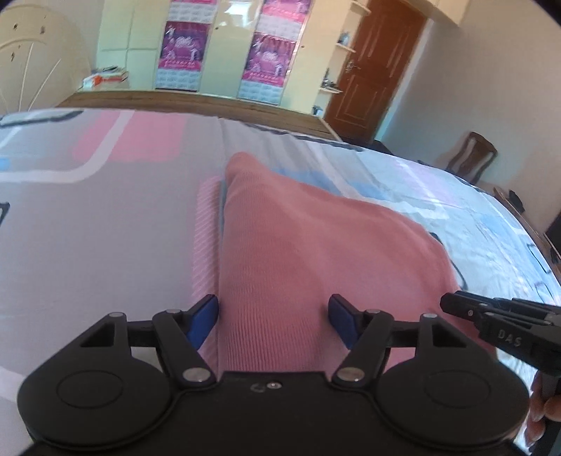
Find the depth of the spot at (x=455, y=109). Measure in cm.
201.2
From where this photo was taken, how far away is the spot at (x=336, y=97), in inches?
106.5
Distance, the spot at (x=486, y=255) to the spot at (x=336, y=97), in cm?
291.9
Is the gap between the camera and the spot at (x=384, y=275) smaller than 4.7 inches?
No.
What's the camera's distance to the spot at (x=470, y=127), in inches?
73.3
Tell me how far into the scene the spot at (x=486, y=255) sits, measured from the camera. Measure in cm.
35.5
